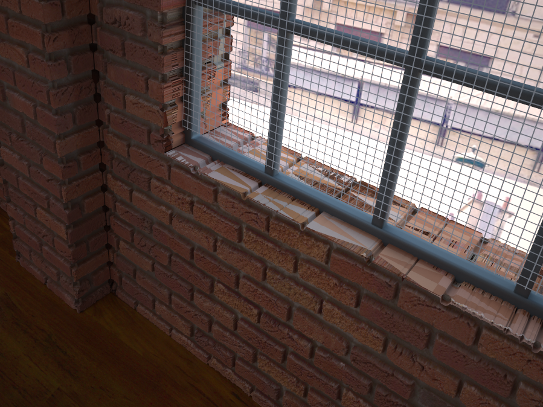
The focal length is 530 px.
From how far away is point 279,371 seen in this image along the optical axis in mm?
1526

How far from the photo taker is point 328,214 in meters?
1.27

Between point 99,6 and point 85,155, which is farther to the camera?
point 85,155

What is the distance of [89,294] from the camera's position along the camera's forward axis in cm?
189

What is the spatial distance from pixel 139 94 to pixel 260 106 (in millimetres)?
4059

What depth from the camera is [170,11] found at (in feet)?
4.08

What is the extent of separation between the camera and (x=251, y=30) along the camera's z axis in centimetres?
500

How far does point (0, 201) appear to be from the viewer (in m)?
2.28

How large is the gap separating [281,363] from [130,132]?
0.76 m

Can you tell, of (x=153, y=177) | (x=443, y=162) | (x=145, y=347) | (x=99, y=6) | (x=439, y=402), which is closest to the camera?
(x=439, y=402)

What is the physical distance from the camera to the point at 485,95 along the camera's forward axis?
4.32 metres

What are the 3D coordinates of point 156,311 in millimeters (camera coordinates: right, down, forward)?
(-382, 355, 1817)

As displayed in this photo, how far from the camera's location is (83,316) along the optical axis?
1862mm

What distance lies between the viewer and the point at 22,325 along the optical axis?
181 centimetres

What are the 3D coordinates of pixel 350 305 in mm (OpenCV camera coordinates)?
(179, 229, 1242)

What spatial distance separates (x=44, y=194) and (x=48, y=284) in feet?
1.37

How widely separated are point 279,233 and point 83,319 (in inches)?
35.9

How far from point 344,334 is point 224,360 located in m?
0.51

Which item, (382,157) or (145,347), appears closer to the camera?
(145,347)

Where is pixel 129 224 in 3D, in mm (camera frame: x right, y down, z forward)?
(-453, 65, 1718)

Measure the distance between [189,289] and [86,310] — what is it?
1.52 ft

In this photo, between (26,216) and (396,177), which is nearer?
(396,177)

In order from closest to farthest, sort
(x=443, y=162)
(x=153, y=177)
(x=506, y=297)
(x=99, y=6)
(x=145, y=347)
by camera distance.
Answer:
1. (x=506, y=297)
2. (x=99, y=6)
3. (x=153, y=177)
4. (x=145, y=347)
5. (x=443, y=162)
